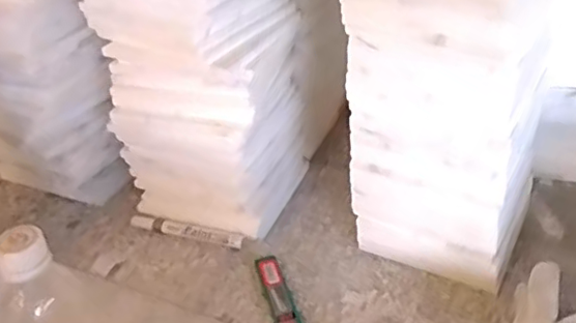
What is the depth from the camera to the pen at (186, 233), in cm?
71.2
